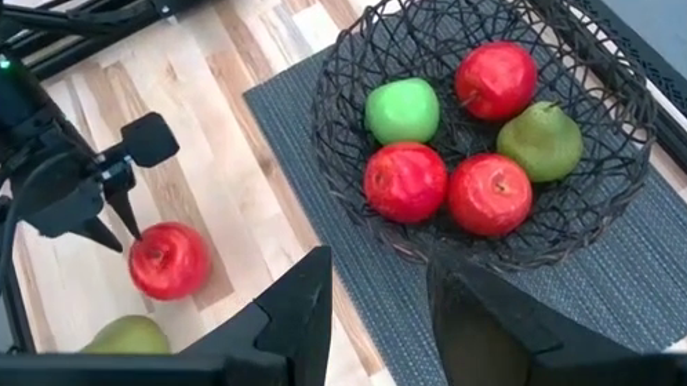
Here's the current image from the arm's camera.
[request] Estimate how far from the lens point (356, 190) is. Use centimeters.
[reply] About 51.0 centimeters
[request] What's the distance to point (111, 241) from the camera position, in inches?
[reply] About 17.2 inches
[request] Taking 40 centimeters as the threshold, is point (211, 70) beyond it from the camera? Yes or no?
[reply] Yes
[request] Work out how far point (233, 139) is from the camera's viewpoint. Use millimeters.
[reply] About 566 millimeters
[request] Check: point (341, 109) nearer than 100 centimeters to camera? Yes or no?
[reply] Yes
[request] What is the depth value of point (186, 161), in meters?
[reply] About 0.564 meters
